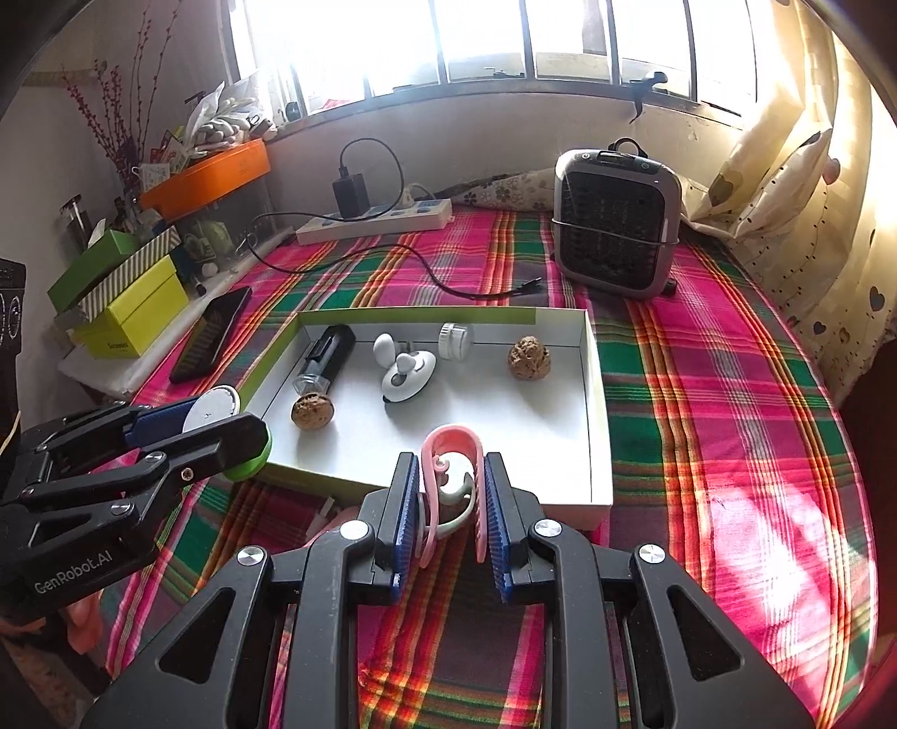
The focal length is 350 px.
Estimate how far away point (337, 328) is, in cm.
27.5
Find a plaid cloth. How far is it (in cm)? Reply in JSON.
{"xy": [736, 471], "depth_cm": 15.5}
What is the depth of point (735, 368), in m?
0.213
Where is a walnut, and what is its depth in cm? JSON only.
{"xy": [527, 358], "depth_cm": 21.6}
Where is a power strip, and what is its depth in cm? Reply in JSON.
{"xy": [428, 213], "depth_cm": 44.6}
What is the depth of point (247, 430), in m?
0.115
